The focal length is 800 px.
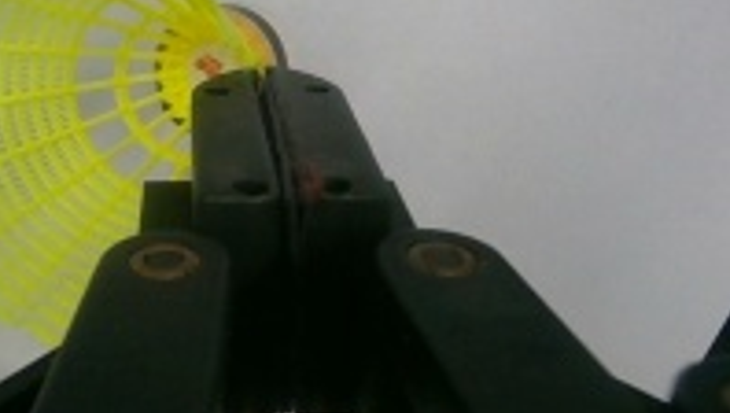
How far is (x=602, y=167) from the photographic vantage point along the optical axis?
0.810ft

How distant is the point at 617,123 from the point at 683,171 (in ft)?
0.087

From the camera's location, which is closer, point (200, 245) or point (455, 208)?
point (200, 245)

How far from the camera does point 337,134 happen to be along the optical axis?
11.2 centimetres

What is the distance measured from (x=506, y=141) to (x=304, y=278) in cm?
15.4

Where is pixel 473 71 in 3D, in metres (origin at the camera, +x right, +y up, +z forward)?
(0.029, 0.037, 0.230)

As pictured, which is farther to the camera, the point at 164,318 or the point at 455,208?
the point at 455,208

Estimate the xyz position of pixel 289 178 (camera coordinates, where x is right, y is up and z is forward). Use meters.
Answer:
(-0.010, 0.003, 0.099)

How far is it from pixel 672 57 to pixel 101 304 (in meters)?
0.218

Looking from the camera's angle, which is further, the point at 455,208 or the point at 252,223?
the point at 455,208

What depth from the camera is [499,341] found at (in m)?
0.072

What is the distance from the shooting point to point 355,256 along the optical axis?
9.3 cm

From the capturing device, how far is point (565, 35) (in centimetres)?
23.8

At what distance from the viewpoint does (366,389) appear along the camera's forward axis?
9.1 centimetres

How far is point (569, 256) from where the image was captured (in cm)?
24.6

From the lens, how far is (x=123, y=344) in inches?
2.61

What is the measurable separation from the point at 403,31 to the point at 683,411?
6.61 inches

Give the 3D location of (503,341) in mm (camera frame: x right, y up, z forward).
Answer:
(11, -11, 72)

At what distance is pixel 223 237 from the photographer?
0.090 meters

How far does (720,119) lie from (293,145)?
7.49 inches
